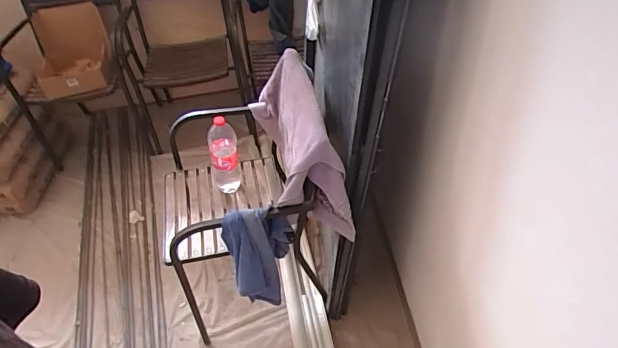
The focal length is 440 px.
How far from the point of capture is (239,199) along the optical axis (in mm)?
1527

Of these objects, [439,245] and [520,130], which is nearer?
[520,130]

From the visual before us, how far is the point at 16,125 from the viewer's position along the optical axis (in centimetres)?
191.1

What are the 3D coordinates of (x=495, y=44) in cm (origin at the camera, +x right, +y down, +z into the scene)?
(40.0, -27.8, 94.4)

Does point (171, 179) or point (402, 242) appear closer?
point (402, 242)

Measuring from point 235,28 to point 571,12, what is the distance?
1.61 meters

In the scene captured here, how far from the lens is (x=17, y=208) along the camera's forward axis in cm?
195.6

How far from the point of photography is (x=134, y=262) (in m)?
1.87

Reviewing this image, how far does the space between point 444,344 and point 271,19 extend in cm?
164.6

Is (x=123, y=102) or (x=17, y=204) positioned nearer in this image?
(x=17, y=204)

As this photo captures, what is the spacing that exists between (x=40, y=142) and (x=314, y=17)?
1459 mm

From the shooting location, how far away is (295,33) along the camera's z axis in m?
2.17

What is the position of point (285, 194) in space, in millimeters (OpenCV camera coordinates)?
(-59, 51, 1109)

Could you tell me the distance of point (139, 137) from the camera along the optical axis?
7.421 ft

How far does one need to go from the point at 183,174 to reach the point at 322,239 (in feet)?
2.28

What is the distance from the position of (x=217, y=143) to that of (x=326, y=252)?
78.9cm

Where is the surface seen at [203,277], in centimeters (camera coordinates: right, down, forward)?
(-42.0, 41.0, 174.6)

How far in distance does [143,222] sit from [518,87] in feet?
5.39

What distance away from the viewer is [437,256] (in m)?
1.23

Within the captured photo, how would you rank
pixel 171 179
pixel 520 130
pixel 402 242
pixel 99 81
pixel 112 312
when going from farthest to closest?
pixel 99 81 → pixel 112 312 → pixel 171 179 → pixel 402 242 → pixel 520 130

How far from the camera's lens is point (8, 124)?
1.87m

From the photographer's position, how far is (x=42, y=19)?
2.05 meters

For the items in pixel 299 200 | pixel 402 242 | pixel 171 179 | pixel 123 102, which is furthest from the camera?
pixel 123 102
